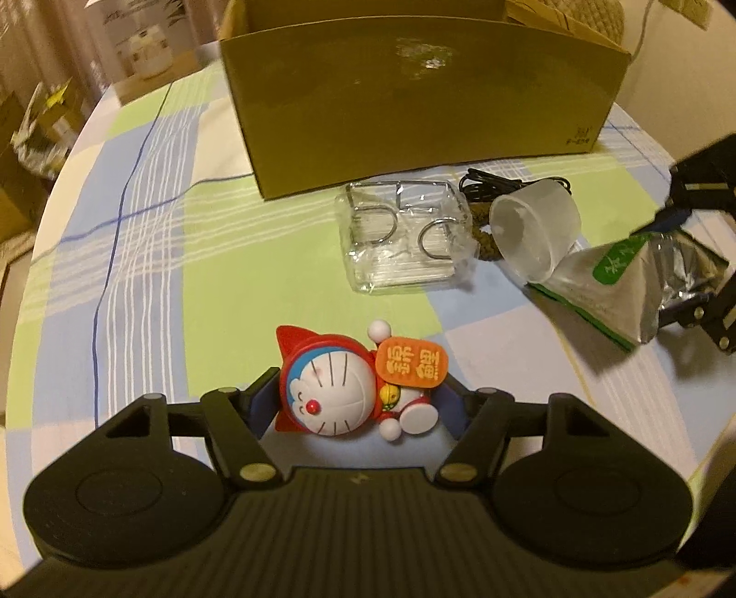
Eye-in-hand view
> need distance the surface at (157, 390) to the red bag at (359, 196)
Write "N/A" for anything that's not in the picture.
N/A
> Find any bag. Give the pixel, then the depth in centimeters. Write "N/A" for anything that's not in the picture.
(612, 285), 15.5 centimetres
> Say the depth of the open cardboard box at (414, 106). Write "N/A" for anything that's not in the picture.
Somewhere near 20.0 centimetres.
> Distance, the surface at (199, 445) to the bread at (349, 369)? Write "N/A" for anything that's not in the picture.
N/A
